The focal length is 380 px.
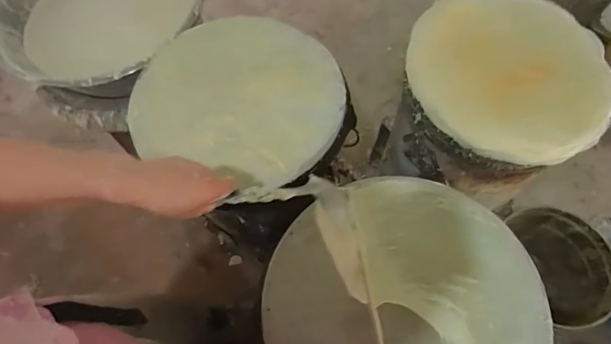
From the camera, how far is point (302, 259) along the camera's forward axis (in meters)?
0.581

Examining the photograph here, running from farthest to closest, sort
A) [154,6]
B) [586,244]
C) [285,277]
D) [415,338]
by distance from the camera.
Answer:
[154,6] → [586,244] → [285,277] → [415,338]

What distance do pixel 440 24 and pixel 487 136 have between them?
0.805ft

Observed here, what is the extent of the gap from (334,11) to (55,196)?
1.686m

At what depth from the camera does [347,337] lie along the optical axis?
529mm

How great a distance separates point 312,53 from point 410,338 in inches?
20.59

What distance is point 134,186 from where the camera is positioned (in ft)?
1.371

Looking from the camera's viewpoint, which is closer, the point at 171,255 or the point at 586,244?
the point at 586,244

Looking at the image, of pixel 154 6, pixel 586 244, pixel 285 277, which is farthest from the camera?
pixel 154 6

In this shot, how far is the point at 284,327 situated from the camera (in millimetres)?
541

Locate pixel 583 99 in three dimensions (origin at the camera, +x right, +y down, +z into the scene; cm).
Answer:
(50.5, -13.1, 68.8)

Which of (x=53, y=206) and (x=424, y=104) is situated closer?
(x=424, y=104)

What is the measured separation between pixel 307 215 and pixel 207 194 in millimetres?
199

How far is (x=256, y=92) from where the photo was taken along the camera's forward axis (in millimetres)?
714

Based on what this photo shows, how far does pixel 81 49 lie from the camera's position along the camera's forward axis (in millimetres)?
1034

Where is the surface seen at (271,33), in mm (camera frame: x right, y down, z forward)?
(-67, -275, 771)

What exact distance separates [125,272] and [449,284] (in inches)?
47.55

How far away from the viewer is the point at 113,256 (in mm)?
1402

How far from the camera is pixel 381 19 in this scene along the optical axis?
1760 millimetres

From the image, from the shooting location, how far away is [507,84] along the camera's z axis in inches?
28.14

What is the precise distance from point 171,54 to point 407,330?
0.638 meters

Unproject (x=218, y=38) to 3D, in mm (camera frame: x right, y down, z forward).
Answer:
(-171, -261, 765)

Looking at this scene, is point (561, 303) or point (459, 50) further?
point (561, 303)
